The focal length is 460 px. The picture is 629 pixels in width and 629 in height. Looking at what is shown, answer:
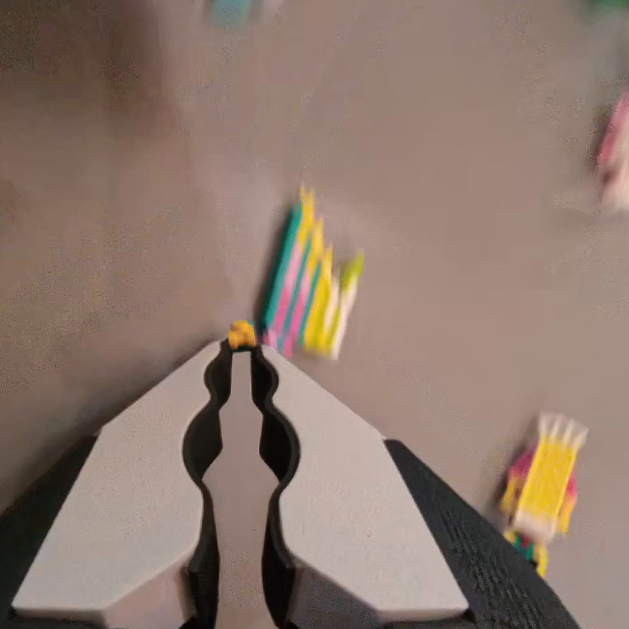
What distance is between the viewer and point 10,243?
0.133 m

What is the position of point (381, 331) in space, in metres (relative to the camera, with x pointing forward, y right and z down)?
(0.203, 0.025, 0.010)

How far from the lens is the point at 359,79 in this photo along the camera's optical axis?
0.707 ft

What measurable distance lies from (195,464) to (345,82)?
17.5 cm

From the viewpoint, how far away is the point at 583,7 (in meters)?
0.304

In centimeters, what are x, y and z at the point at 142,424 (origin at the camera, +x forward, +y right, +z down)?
(9.3, -3.8, 2.5)

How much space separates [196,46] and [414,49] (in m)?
0.103

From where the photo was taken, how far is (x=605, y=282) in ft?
0.947

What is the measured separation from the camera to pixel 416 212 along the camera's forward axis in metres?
0.222

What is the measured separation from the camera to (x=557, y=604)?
0.065 metres

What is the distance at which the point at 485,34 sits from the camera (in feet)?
0.854

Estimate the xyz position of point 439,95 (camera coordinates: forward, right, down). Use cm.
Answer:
(23.9, 5.1, -9.2)

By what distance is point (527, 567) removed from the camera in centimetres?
7.1

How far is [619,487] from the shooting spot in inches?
10.85

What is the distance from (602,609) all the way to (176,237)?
29.4 cm
